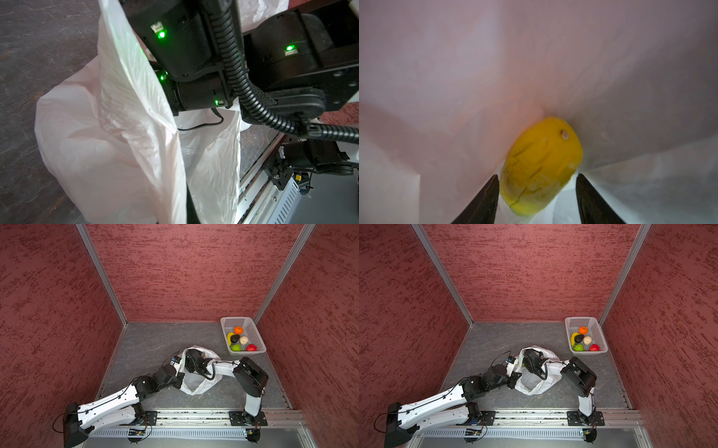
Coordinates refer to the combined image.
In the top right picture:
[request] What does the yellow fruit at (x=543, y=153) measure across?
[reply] 4 cm
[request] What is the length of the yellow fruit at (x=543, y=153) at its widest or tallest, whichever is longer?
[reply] 7 cm
